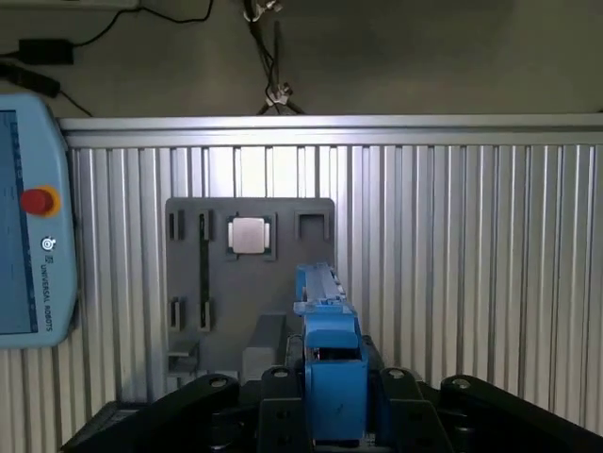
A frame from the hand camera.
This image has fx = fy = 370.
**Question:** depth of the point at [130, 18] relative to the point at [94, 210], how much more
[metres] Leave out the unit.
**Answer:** 0.78

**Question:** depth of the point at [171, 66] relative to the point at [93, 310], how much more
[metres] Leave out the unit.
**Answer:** 0.79

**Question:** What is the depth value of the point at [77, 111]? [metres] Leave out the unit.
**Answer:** 1.27

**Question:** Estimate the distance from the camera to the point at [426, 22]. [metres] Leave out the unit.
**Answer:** 1.25

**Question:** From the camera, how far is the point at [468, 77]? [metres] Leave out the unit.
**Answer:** 1.26

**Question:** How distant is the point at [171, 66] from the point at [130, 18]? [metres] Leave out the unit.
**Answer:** 0.21

